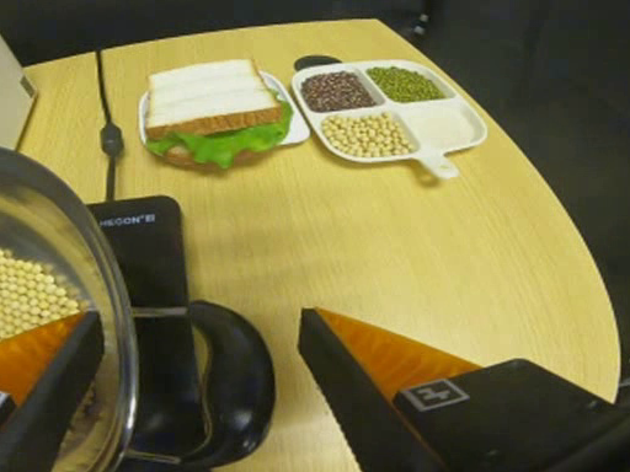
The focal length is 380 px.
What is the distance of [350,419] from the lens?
99 mm

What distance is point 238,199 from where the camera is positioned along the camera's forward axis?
24.5 cm

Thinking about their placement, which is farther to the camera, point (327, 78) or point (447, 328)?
point (327, 78)

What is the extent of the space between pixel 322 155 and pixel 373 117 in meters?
0.064

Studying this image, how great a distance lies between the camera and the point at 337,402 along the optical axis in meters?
0.109

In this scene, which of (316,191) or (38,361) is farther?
(316,191)

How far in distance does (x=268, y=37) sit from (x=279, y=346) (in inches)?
15.09

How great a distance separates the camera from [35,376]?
0.253 feet

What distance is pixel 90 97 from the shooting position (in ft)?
0.964

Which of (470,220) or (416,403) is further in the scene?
(470,220)

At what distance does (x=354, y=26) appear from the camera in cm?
42.6

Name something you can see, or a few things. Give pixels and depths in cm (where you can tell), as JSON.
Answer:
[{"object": "black induction cooktop", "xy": [135, 247]}, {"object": "sandwich plate", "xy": [213, 118], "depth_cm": 24.3}, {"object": "black cable", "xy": [106, 130]}]

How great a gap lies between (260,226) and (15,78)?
11.37 inches

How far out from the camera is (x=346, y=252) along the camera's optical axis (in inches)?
9.14

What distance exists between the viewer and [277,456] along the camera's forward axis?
0.164m

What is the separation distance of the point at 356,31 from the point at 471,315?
40.5 cm

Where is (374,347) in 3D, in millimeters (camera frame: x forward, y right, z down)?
(120, 23, 42)

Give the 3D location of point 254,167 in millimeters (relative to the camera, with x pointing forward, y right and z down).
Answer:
(261, -43, -55)
